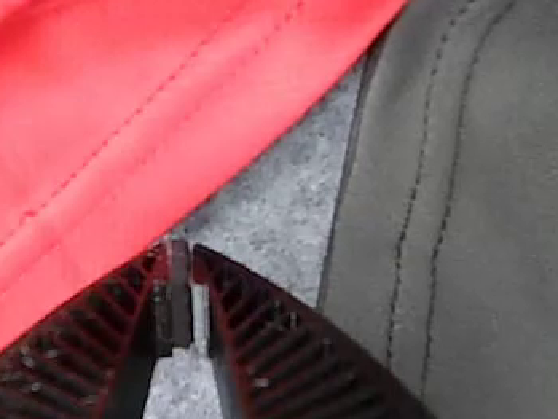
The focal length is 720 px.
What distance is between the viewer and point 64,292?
125mm

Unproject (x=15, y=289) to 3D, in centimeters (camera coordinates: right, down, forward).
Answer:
(-4.5, 1.4, 12.3)

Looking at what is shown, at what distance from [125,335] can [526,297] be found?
0.073 m

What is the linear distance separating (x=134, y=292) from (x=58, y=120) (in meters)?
0.030

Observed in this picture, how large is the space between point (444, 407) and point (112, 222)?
6.9 cm

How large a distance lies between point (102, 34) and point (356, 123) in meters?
0.046

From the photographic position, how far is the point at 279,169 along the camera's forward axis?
12.8 centimetres

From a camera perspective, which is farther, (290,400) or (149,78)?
(149,78)

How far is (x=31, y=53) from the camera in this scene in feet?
0.359

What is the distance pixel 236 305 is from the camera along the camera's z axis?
0.110 meters

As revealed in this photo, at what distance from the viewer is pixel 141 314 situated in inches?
4.28

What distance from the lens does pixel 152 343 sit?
0.377 feet

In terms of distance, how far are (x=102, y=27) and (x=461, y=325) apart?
0.267 ft

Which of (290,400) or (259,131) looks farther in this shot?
(259,131)

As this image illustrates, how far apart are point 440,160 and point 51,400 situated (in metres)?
0.075

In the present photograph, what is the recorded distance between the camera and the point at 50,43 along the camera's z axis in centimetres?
10.9

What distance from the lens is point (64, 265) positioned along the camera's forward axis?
0.122 meters

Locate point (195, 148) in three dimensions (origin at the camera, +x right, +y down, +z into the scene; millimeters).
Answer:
(-13, -10, 115)

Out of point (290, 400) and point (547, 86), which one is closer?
point (290, 400)

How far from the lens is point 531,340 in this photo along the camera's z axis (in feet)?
0.448

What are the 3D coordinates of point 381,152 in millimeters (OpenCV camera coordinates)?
(18, -10, 128)
